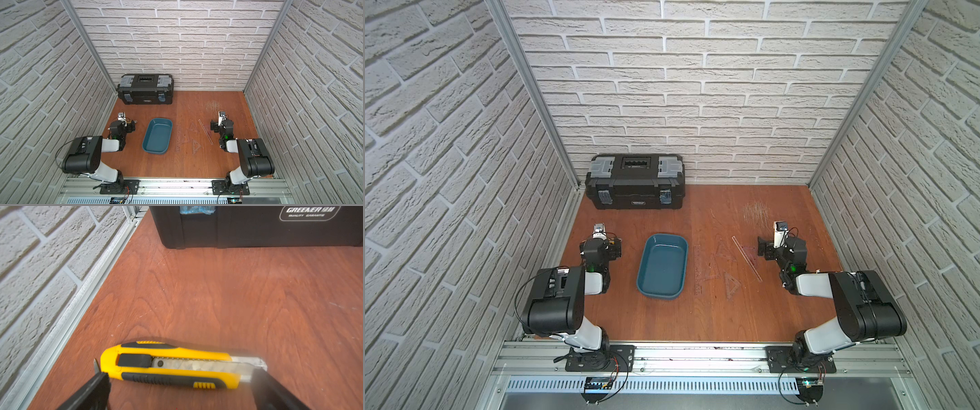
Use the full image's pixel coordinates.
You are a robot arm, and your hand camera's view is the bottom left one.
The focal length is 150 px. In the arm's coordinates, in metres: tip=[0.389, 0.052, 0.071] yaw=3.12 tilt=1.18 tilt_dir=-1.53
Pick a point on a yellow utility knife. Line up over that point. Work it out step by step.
Yellow utility knife: pixel (175, 364)
Spot straight below the gripper: (191, 387)
Gap right in the picture ≈ -0.014 m
Gap up in the picture ≈ 0.017 m
Picture right, in the arm's axes = (cos(yaw), sin(yaw)) = (cos(3.12), sin(3.12)) = (-1.000, 0.022)
Picture up, in the arm's axes = (-sin(yaw), cos(yaw)) = (-0.022, -1.000)
Move = gap right · picture right + gap up · picture up = -0.014 · (-1.000, 0.022) + 0.017 · (-0.022, -1.000) = (0.014, -0.017) m
Goal = tip + move = (0.389, 0.052) + (0.014, -0.017) = (0.403, 0.035) m
Distance to move = √(0.014² + (-0.017)²) = 0.022 m
Lined up to begin with (within 0.02 m)? 0.022 ≥ 0.02, so no
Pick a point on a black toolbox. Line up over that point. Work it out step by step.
Black toolbox: pixel (274, 208)
Spot straight below the gripper: (191, 387)
Gap right in the picture ≈ 0.114 m
Gap up in the picture ≈ 0.162 m
Picture right, in the arm's axes = (cos(yaw), sin(yaw)) = (cos(3.12), sin(3.12)) = (-1.000, 0.022)
Picture up, in the arm's axes = (-sin(yaw), cos(yaw)) = (-0.022, -1.000)
Move = gap right · picture right + gap up · picture up = 0.114 · (-1.000, 0.022) + 0.162 · (-0.022, -1.000) = (-0.118, -0.159) m
Goal = tip + move = (0.389, 0.052) + (-0.118, -0.159) = (0.271, -0.107) m
Distance to move = √((-0.118)² + (-0.159)²) = 0.198 m
Lined up to begin with (within 0.02 m)? 0.198 ≥ 0.02, so no
